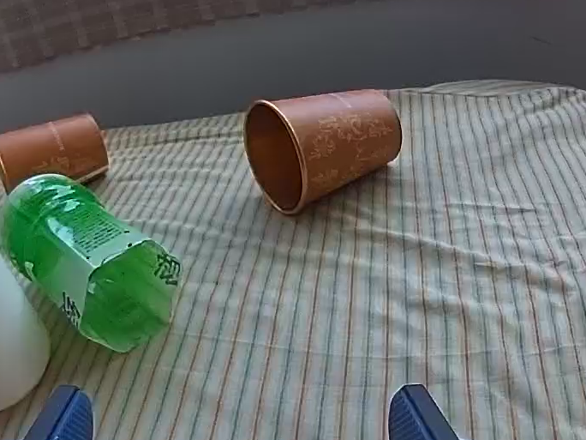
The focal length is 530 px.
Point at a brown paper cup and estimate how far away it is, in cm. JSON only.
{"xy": [315, 142], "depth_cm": 29.2}
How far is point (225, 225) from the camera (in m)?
0.34
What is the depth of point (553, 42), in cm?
45.9
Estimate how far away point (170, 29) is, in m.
0.52
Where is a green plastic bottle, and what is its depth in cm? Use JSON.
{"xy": [101, 270], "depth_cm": 23.7}
